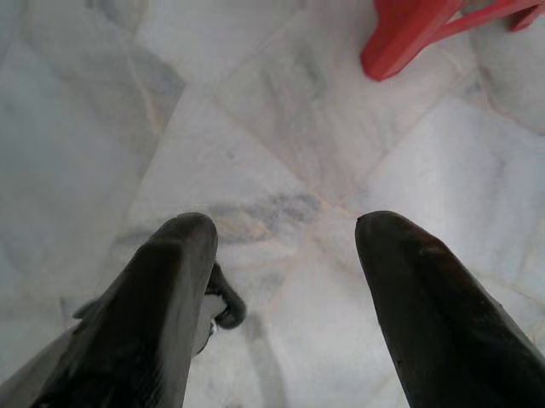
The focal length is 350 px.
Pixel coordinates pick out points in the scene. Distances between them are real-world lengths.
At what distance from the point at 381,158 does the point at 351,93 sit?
13.5 centimetres

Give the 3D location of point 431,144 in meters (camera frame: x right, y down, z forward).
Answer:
(0.305, -0.108, 0.653)

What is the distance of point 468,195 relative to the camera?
0.658 metres

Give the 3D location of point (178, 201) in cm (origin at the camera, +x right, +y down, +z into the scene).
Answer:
(-17.6, 0.1, 64.8)

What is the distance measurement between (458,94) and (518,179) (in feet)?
0.663

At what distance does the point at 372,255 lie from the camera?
0.308ft

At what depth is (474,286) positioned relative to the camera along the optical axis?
0.209 feet

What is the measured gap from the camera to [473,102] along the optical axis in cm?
65.4

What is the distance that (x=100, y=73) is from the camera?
0.642 m

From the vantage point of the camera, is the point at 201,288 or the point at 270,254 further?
the point at 270,254

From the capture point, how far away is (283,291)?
2.140 ft

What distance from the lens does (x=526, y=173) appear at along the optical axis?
0.661m

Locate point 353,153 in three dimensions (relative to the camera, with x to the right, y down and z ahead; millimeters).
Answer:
(155, -89, 650)

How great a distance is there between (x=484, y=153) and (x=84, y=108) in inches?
30.14

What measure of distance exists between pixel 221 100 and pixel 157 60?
0.141 m

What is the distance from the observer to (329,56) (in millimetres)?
645

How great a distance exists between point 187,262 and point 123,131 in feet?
2.106

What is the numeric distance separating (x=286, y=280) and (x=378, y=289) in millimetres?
579

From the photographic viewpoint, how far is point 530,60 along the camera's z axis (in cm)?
65.7

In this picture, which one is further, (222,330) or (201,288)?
(222,330)
